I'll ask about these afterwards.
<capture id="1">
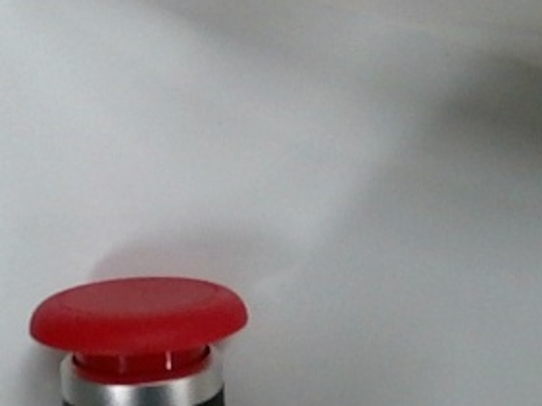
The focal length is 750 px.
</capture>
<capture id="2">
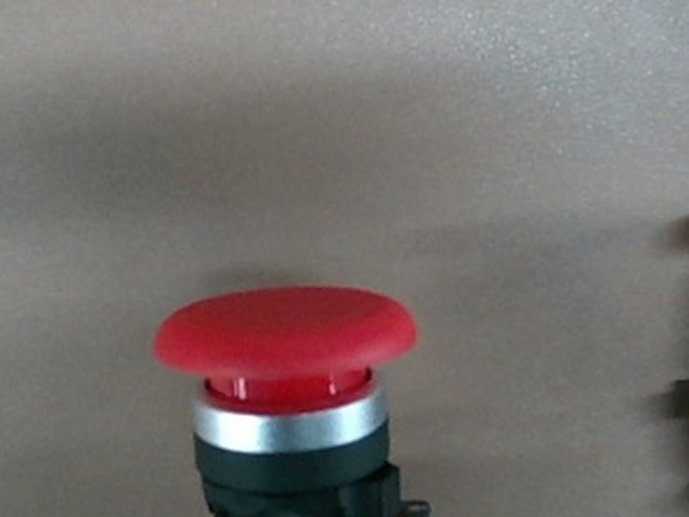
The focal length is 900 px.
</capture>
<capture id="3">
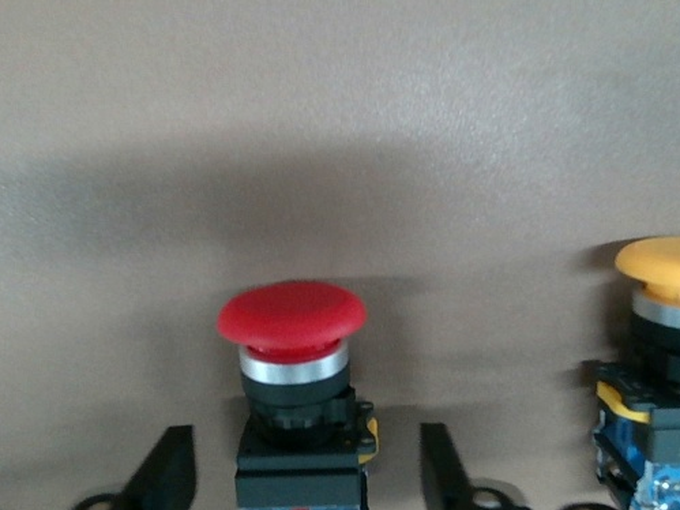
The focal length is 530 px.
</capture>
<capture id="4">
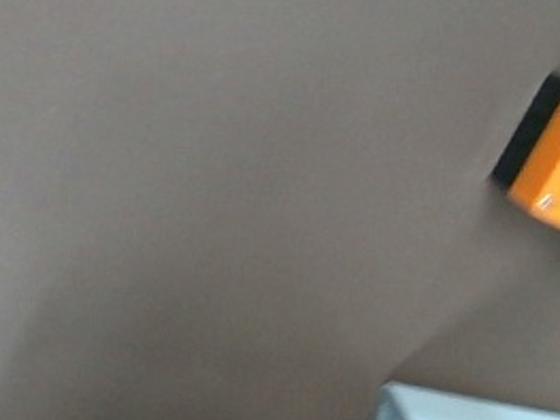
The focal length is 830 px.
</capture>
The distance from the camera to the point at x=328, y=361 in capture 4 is 52.9 centimeters.
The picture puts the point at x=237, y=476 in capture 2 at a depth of 12.9 centimeters.
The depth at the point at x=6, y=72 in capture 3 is 14.5 centimeters.
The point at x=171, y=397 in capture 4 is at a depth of 52.5 centimeters.
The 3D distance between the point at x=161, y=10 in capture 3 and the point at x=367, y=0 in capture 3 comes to 5.6 centimeters.
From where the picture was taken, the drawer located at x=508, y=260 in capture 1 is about 17.4 centimeters away.
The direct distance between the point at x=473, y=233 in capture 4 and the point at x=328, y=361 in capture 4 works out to 11.7 centimeters.
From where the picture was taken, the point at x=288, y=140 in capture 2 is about 17.9 centimeters away.
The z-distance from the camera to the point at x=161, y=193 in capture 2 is 18.2 centimeters.
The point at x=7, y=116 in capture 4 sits 46.0 centimeters from the camera.
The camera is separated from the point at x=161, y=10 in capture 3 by 14.2 centimeters.
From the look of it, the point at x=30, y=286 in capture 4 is 49.3 centimeters from the camera.
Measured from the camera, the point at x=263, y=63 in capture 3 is 14.4 centimeters away.
